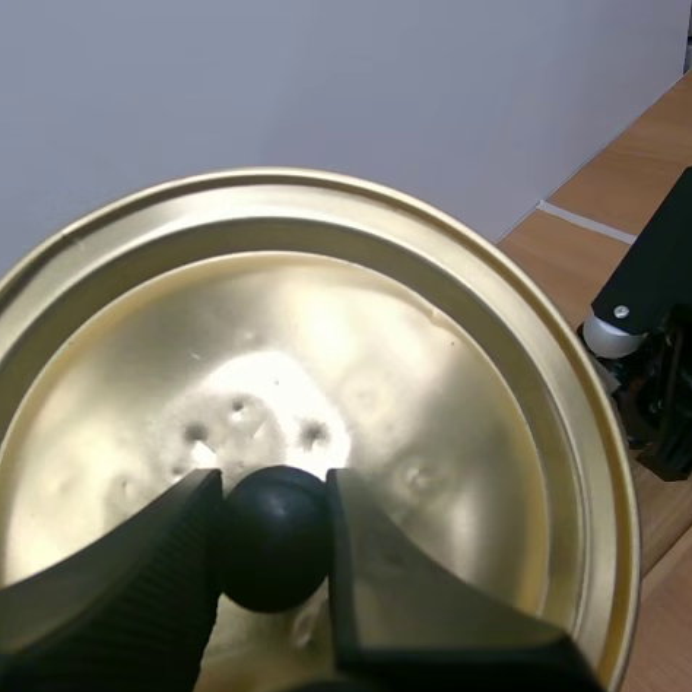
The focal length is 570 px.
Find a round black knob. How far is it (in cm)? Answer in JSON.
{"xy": [275, 529], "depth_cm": 11.5}
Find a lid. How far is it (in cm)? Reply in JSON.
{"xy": [240, 321], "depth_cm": 14.6}
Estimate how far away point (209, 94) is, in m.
0.346
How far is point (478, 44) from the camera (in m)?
0.456
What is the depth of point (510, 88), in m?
0.502
